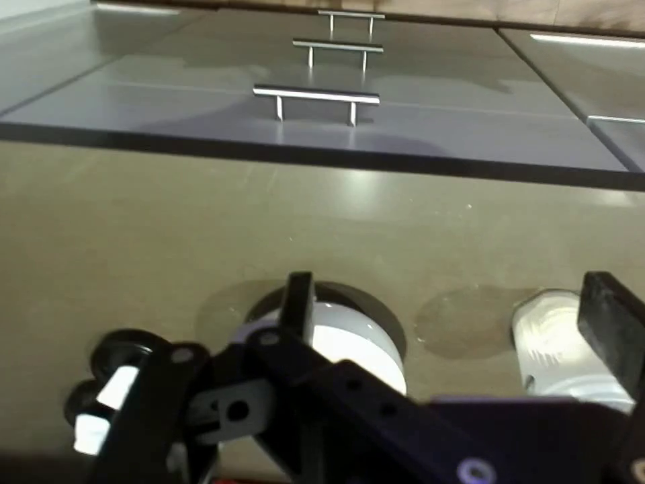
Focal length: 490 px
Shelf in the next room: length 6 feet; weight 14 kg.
What is the direct line distance between the bottle at (556, 343) and the surface at (145, 180)? Use a full sentence.
Answer:
The actual distance between the bottle at (556, 343) and the surface at (145, 180) is close to 0.369 m.
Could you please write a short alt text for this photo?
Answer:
A dark robotic gripper hovers over a few black and white objects, with grey cabinetry beyond.
Is the surface at (145, 180) less than 0.2 m away from where the picture was taken? Answer yes or no.
Answer:
no
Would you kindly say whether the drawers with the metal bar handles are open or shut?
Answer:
The drawers are shut.
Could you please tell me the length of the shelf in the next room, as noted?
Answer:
The shelf in the next room is noted as 6 feet long.
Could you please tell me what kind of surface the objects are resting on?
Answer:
They are resting on a smooth, shiny beige or tan surface.
What is the distance between the camera and the bottle at (556, 343)? Use a full sentence.
Answer:
The bottle at (556, 343) has a depth from the camera of 0.394 m.
